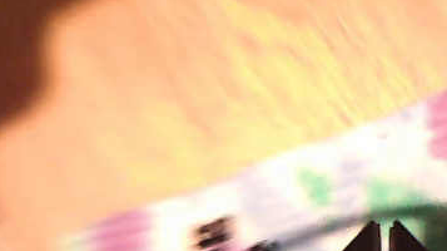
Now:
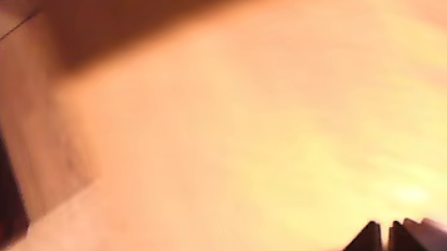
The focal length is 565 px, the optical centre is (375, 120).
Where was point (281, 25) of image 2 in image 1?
[116, 14]
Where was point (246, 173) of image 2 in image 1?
[99, 140]
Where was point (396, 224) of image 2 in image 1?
on the gripper
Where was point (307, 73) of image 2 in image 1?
[141, 51]
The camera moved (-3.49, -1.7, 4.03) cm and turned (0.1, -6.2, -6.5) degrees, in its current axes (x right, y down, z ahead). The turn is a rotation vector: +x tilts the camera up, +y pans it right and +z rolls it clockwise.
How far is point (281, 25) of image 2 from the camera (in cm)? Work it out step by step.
Match in image 1: (116, 14)
Lens distortion: small
Without the rotation = (116, 14) rotated by (-0.1, 6.2, 6.5) degrees = (200, -5)
Shift in x = 200 - 281 = -81 px
Pixels from centre = 200 - 375 = -175 px
Depth = (focal length * move right - pixels from centre * move ahead) / shift = (565 * (-3.49) - (-175) * 4.03) / (-81) = (-1971.85 - (-705.25)) / (-81) = -1266.6 / (-81) = 15.6 cm
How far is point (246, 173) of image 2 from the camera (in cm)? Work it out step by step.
Match in image 1: (99, 140)
Lens distortion: small
Without the rotation = (99, 140) rotated by (-0.1, 6.2, 6.5) degrees = (171, 113)
Shift in x = 171 - 246 = -75 px
Pixels from centre = 171 - 375 = -204 px
Depth = (focal length * move right - pixels from centre * move ahead) / shift = (565 * (-3.49) - (-204) * 4.03) / (-75) = (-1971.85 - (-822.12)) / (-75) = -1149.73 / (-75) = 15.3 cm
